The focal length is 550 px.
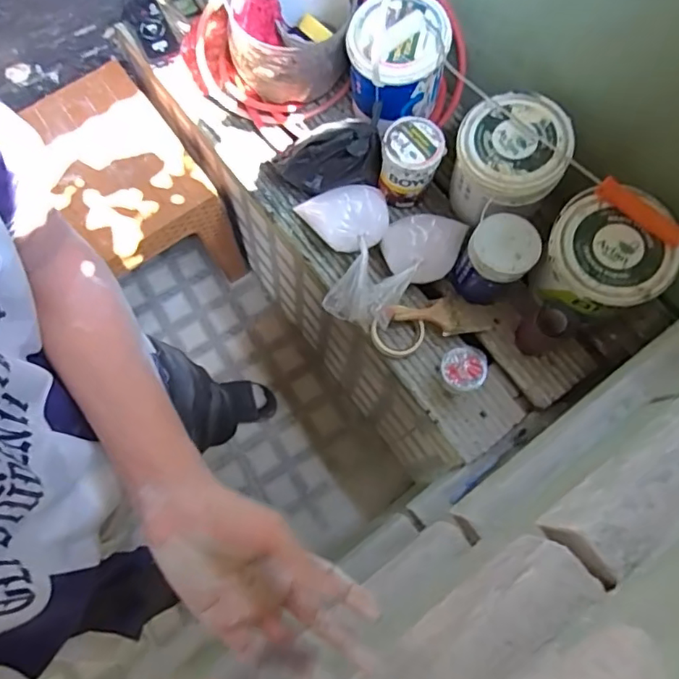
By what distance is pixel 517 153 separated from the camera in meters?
0.908

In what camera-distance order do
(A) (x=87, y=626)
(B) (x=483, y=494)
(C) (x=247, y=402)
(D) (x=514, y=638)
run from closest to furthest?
1. (D) (x=514, y=638)
2. (A) (x=87, y=626)
3. (B) (x=483, y=494)
4. (C) (x=247, y=402)

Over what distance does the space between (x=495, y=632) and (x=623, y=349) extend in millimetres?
779

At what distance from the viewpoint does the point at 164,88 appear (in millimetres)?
1145

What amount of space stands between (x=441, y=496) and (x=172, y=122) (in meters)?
1.004

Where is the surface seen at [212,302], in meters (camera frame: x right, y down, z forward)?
(-0.377, -0.109, 1.586)

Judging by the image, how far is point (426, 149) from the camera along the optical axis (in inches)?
38.10

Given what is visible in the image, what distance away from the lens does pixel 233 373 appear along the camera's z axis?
1545 millimetres

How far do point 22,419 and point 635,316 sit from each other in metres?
1.025

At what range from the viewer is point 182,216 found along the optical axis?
1157 millimetres

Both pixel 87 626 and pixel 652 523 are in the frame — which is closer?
pixel 652 523

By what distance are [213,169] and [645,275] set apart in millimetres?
891

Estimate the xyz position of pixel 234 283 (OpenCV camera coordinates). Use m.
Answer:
(-0.314, -0.167, 1.592)

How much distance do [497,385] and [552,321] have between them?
163 millimetres

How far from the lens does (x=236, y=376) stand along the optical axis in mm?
1542

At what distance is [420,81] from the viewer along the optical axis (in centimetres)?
98.1

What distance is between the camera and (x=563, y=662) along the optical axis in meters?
0.373

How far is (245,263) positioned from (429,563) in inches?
42.34

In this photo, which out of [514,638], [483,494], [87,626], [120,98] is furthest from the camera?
[120,98]

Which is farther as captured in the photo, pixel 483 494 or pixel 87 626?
pixel 483 494

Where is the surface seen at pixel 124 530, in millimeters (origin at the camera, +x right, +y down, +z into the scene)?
(-188, 166, 471)

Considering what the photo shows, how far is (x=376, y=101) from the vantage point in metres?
0.991
